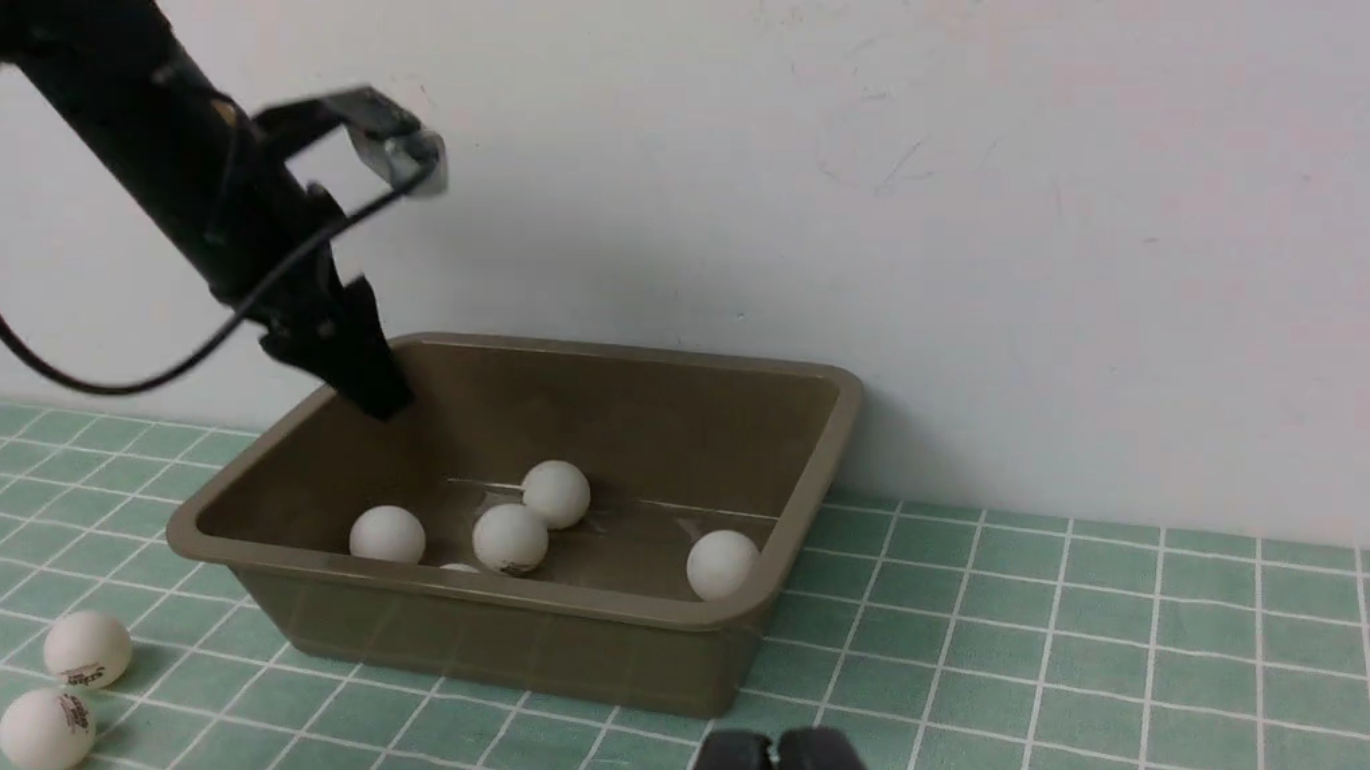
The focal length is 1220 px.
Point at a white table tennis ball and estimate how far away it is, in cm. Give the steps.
Pixel: (47, 730)
Edges: (15, 700), (78, 763)
Span in pixels = √((78 - 15)² + (763 - 700)²) = 89 px
True span ≈ 4.1 cm
Distance = focal length · true span / span in pixels = 1220 · 4.1 / 89 = 56.2 cm
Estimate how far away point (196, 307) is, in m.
0.83
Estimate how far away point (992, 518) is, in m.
0.71
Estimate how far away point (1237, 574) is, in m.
0.65
